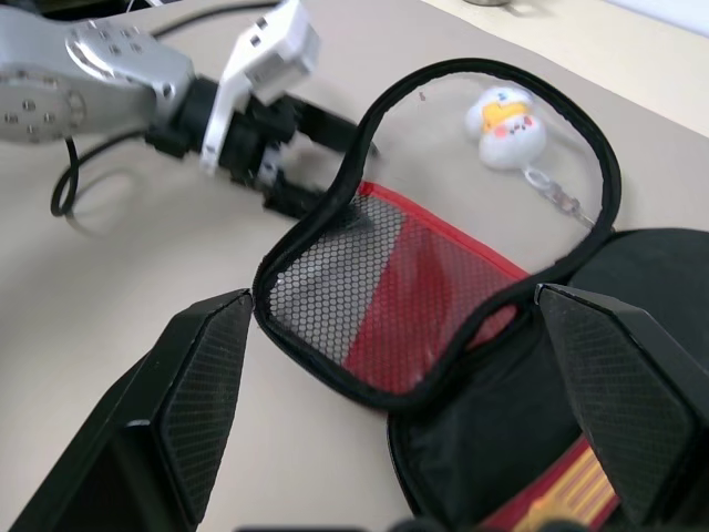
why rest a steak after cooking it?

So it keeps its juices

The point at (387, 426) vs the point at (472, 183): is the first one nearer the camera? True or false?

true

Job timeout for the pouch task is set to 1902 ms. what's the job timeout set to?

The job timeout is set to 1902 ms.

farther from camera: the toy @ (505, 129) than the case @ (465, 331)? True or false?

true

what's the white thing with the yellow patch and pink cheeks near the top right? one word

Charm

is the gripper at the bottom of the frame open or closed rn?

Open, jaws spread wide

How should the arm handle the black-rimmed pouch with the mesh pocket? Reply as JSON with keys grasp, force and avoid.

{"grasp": "pinch the black fabric rim", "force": "gentle", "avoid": "snagging the mesh"}

